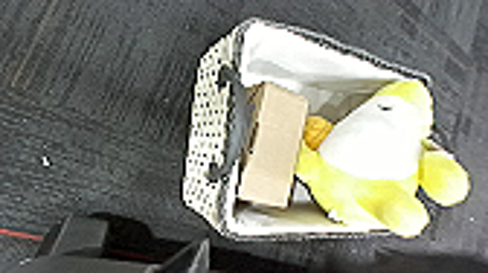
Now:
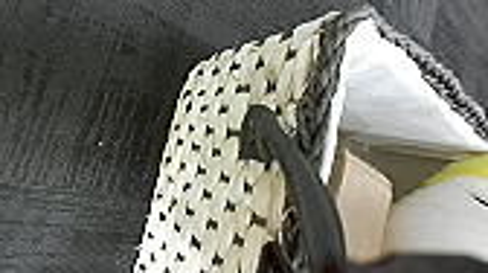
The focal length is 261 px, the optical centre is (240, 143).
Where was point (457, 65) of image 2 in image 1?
out of view
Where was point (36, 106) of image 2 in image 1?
[123, 64]
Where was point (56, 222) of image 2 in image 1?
[126, 158]
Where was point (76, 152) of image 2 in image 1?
[148, 104]
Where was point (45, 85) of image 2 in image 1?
[131, 50]
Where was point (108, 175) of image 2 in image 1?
[169, 127]
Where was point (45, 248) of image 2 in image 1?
[116, 178]
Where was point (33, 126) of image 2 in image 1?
[120, 79]
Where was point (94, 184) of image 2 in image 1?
[157, 133]
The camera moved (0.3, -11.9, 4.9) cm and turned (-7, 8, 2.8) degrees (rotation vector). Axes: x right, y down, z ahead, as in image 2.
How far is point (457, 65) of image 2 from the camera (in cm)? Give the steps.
In image 1: out of view, so can't triangulate
Estimated depth ≈ 101.4 cm
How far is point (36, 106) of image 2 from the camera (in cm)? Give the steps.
In image 1: (123, 64)
Lens distortion: small
Corrected for the turn = (123, 64) rotated by (7, -8, -2.8) degrees = (64, 27)
Disparity in y = 27 - 106 = -79 px
Pixels from centre = 27 - 143 = -116 px
Depth = (focal length · move down - pixels from centre · move ahead) / disparity = (261 · (-11.9) - (-116) · 4.9) / (-79) = (-3105.9 - (-568.4)) / (-79) = -2537.5 / (-79) = 32.1 cm
